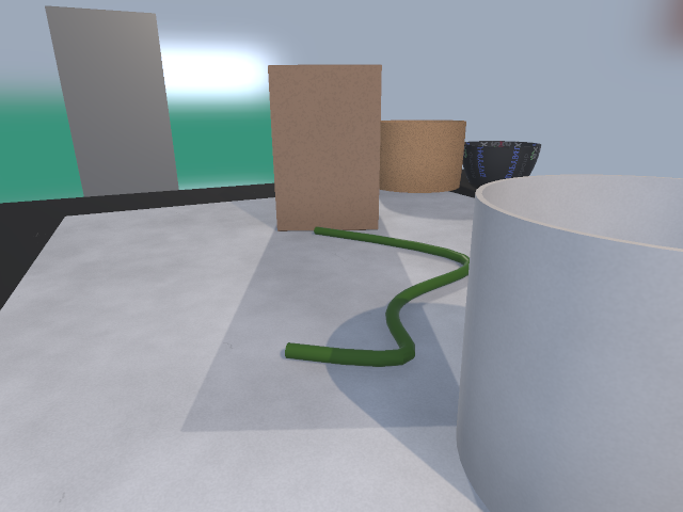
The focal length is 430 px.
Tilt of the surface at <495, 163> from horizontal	76°
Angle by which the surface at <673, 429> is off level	89°
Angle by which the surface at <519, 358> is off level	89°
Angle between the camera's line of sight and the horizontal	19°
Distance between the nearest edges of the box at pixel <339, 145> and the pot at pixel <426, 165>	1.1 centimetres
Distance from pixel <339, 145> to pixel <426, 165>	20.5 centimetres
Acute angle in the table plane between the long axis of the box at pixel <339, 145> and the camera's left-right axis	89°
